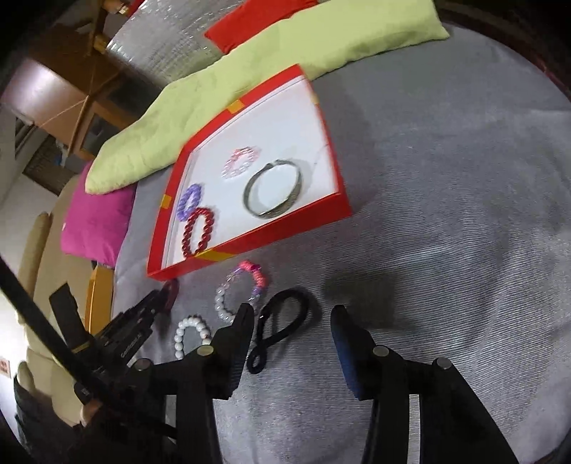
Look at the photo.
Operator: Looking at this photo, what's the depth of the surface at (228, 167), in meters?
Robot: About 0.253 meters.
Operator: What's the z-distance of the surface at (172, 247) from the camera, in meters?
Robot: About 0.277 meters.
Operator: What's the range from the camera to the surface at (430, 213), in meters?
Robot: About 0.120 meters.
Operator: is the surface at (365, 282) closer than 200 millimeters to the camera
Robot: Yep.
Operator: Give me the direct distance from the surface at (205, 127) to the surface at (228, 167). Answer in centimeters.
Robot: About 15.4 centimeters.
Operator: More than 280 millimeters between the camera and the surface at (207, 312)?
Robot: Nope.
